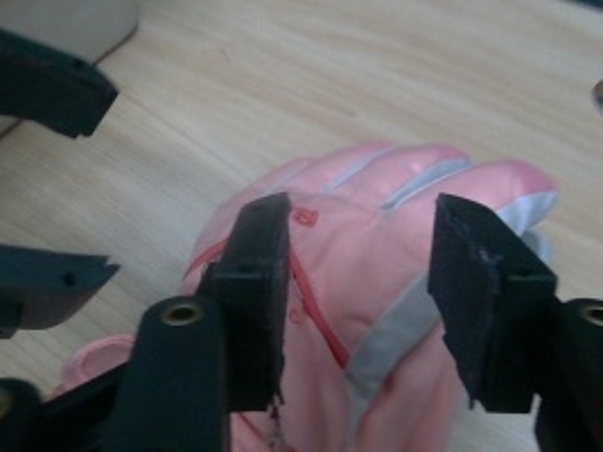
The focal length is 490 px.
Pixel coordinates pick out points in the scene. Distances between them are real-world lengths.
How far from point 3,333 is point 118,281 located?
0.141 metres

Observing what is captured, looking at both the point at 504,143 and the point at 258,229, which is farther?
the point at 504,143

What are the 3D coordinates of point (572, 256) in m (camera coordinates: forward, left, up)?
(0.235, -0.132, -0.015)

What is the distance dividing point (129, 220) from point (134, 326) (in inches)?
2.25

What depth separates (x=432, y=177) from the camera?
15.9 cm

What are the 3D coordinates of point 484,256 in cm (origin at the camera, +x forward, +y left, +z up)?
(7.8, -2.9, -0.5)

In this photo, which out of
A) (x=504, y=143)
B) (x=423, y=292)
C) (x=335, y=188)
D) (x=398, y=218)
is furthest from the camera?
(x=504, y=143)

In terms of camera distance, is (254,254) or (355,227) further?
(355,227)

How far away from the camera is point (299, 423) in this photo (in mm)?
116

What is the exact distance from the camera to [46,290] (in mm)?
85

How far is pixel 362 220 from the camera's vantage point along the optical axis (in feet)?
0.461

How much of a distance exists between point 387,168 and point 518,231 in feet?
0.147

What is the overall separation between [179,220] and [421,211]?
0.481 feet

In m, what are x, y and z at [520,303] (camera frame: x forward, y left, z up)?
(0.073, -0.033, -0.012)

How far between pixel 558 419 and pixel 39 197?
0.835 ft

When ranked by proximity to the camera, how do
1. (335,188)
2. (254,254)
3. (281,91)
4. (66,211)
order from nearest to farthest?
(254,254) → (335,188) → (66,211) → (281,91)

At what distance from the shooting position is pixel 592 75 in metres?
0.305

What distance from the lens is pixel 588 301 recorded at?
71 mm

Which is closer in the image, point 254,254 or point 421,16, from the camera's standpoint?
point 254,254

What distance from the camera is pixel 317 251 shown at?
0.448 feet

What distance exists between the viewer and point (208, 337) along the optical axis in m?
0.065

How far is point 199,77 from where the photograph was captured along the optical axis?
30.3 centimetres

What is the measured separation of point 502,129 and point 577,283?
100 mm
